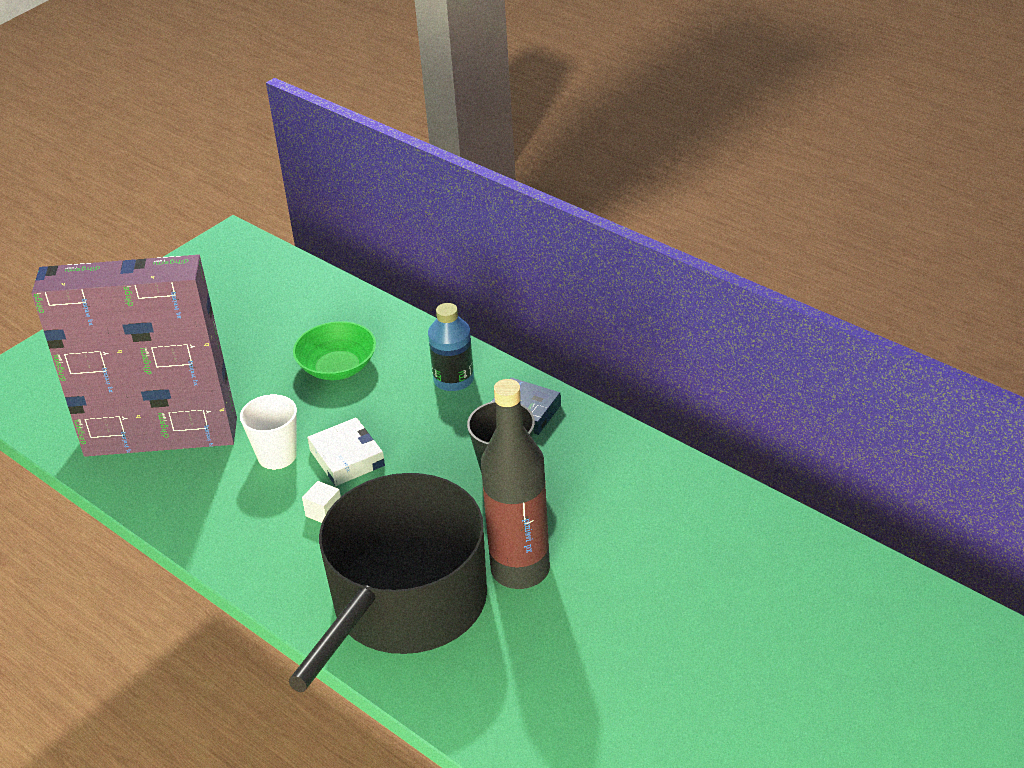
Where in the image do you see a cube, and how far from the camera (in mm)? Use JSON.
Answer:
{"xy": [319, 500], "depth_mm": 2013}

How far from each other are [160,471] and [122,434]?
7.6 centimetres

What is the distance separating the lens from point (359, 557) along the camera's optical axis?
6.475 ft

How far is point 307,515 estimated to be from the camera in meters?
2.039

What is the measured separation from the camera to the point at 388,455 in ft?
6.971

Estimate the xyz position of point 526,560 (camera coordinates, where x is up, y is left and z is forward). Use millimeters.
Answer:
(-218, -18, 1890)

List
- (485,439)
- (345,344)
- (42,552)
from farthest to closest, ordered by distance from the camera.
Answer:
(42,552) → (345,344) → (485,439)

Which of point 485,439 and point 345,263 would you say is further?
point 345,263

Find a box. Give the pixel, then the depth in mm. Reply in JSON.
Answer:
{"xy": [137, 354], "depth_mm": 2045}

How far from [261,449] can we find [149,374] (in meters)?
0.181

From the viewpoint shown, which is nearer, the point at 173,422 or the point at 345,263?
the point at 173,422

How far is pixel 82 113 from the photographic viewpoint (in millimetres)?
4296

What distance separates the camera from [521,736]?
1.750 m

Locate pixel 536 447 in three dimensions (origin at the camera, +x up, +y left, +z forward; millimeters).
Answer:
(-76, -29, 1819)

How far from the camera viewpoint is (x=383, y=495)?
194.2 cm

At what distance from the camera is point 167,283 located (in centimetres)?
197.3

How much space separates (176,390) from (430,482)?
1.336 feet

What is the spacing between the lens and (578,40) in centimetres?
446.5

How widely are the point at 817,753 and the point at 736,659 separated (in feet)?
0.514
